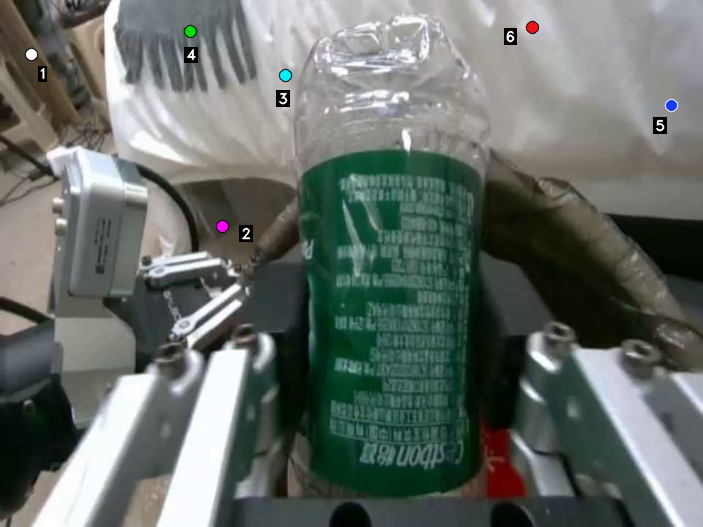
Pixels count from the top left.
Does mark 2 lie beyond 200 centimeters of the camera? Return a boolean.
False

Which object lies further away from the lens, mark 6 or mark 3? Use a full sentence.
In this photo, of mark 6 and mark 3, the more distant one is mark 3.

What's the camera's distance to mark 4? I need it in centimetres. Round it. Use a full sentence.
From the look of it, mark 4 is 69 centimeters from the camera.

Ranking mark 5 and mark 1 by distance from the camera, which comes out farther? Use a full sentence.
Of mark 5 and mark 1, the more distant from the viewpoint is mark 1.

